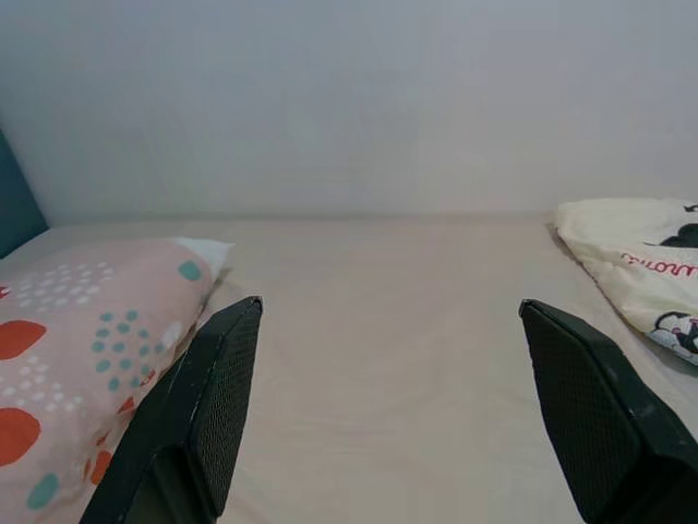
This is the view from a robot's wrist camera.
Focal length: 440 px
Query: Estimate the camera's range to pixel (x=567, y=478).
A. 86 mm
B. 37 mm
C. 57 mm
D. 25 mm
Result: A. 86 mm
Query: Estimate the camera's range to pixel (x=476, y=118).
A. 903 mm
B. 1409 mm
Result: A. 903 mm
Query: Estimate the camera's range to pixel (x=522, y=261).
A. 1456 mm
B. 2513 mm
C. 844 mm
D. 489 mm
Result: C. 844 mm
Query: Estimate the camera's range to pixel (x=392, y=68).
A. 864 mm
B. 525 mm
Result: A. 864 mm
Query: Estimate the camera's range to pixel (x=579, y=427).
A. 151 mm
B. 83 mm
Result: B. 83 mm
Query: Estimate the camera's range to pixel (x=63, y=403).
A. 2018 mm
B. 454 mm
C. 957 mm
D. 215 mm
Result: B. 454 mm
